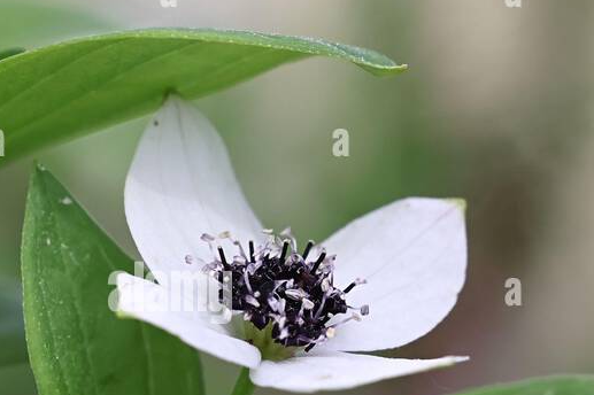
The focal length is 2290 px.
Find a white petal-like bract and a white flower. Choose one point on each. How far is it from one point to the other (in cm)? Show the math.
White petal-like bract: at (338, 370), depth ≈ 11.0 cm
White flower: at (282, 277), depth ≈ 11.8 cm
Gap in the image plane ≈ 0.5 cm
Depth gap = 11.8 - 11.0 = 0.8 cm
Total distance = √(gap in the image plane² + depth gap²) = √(0.5² + 0.8²) = 0.9 cm
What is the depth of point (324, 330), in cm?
11.8
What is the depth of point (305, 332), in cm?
11.7
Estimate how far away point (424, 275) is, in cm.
11.8
